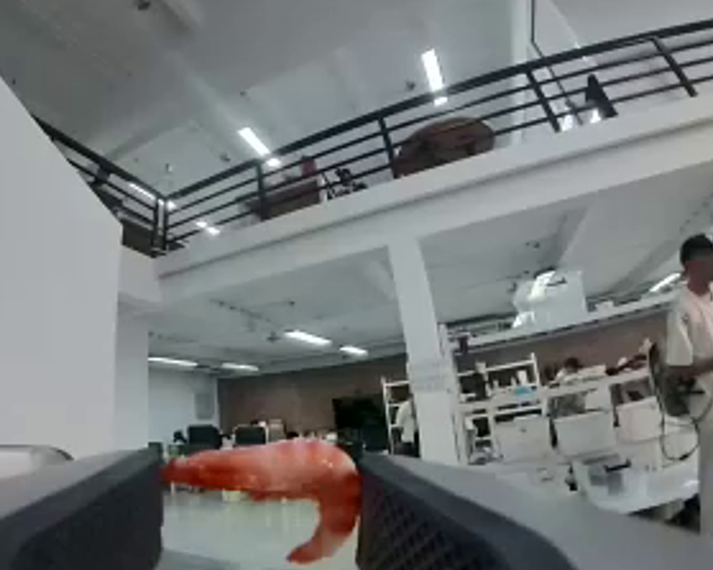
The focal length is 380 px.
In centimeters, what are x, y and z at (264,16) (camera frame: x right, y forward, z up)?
(-96.8, 392.4, 322.1)

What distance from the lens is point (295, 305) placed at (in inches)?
194.49

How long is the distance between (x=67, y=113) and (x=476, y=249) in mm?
5782

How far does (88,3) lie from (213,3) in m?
1.47

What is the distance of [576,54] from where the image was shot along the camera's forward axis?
2.95m

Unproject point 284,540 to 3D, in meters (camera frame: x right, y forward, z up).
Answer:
(-0.677, 3.781, -2.840)

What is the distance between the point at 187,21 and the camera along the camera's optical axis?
3.64 metres

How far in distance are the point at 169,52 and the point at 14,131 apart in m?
4.07

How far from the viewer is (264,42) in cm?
409.4

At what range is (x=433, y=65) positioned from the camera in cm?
525.5

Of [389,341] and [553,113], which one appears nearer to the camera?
[553,113]

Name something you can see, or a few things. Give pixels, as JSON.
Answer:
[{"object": "shrimp", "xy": [274, 469]}]

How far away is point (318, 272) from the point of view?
10.643ft

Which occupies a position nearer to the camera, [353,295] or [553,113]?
[553,113]

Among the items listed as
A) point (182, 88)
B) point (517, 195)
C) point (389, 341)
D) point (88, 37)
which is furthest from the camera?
point (389, 341)

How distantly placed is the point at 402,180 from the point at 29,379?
2.64 meters

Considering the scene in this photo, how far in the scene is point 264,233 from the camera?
315.5cm

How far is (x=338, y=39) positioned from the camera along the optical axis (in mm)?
3838
